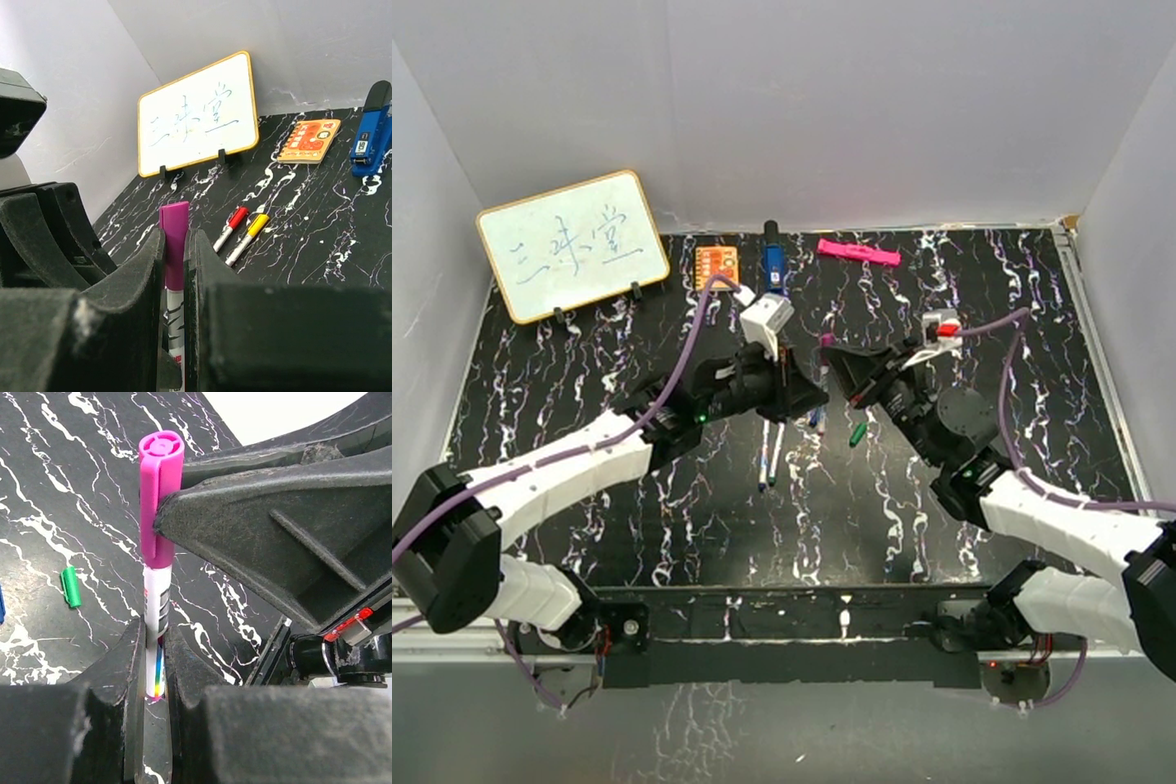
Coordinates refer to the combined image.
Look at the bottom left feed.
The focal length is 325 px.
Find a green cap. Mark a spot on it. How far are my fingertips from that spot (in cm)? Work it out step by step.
Where the fingertips would meet: pixel (155, 629), depth ≈ 14.9 cm
Green cap: pixel (71, 587), depth ≈ 32.6 cm
Forward = object depth − fingertip depth = 32.6 − 14.9 = 17.7 cm
Right of the fingertips ≈ -8.6 cm
Down from the fingertips ≈ -2.0 cm
Total distance = √(forward² + right² + down²) = √(17.7² + (-8.6)² + (-2.0)²) = 19.8 cm
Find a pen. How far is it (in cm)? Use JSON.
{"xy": [153, 598], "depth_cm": 12.3}
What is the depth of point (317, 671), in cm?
44.2
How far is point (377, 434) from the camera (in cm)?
11.2
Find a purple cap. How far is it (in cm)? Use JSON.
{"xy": [158, 488], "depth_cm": 9.1}
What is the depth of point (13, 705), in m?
0.033
